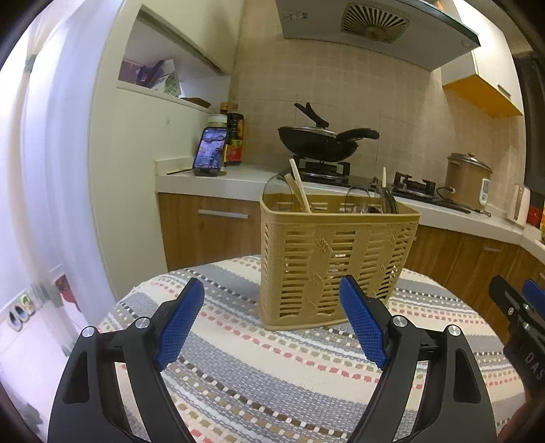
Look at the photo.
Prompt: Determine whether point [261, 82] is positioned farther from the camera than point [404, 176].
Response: yep

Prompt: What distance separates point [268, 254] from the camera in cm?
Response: 19.2 cm

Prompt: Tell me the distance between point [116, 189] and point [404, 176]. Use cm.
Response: 99.2 cm

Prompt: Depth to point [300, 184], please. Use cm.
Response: 22.7 cm

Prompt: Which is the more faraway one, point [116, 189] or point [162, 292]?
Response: point [116, 189]

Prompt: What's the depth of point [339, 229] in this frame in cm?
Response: 18.2 cm

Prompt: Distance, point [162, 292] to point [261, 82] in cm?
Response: 108.2 cm

